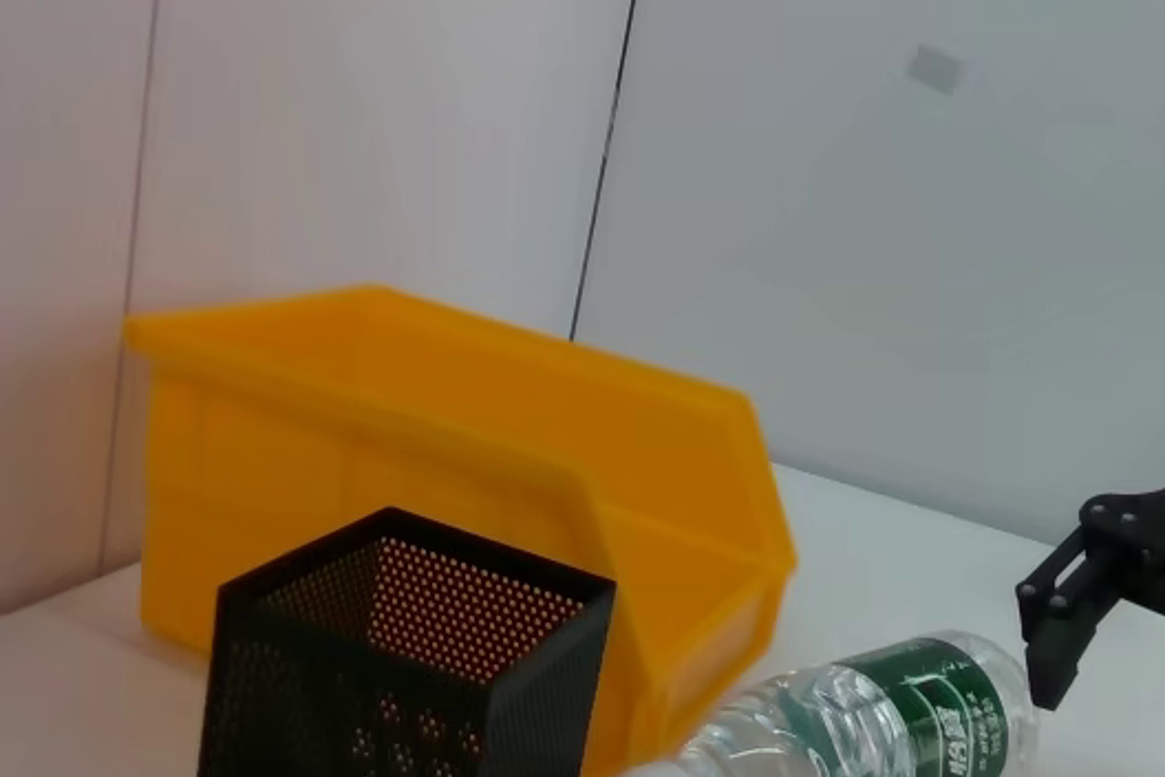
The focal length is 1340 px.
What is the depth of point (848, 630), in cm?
62.9
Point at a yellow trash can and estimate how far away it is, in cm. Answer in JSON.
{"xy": [312, 411], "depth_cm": 43.6}
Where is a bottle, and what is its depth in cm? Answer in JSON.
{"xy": [826, 760], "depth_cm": 41.7}
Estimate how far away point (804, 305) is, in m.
0.858
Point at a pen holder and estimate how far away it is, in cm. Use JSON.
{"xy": [404, 665], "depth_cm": 29.3}
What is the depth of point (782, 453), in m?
0.880
